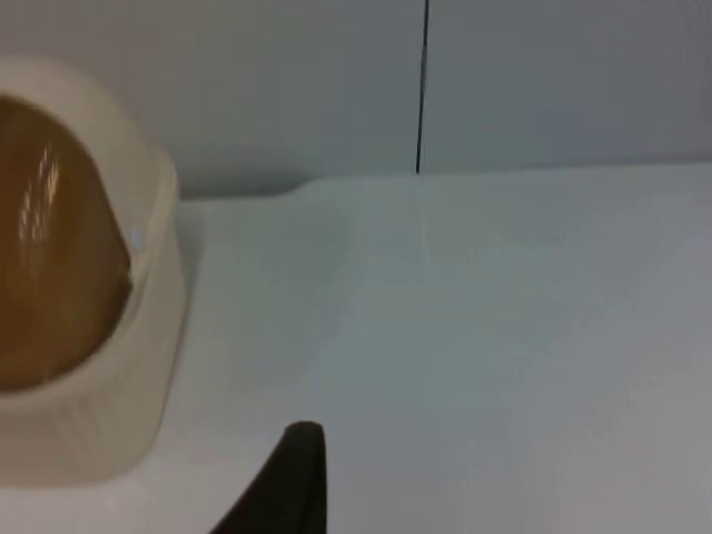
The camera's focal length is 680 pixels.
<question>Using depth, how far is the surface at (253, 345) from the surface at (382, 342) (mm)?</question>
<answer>110</answer>
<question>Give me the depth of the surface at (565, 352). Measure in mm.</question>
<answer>562</answer>
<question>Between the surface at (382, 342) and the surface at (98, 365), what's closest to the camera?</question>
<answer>surface at (98, 365)</answer>
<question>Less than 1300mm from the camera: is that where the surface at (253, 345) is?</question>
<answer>yes</answer>
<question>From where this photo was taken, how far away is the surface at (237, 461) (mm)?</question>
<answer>499</answer>
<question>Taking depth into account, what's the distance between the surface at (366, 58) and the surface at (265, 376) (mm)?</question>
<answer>306</answer>
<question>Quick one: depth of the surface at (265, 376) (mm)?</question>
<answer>552</answer>
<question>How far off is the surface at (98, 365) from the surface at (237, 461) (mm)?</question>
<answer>140</answer>
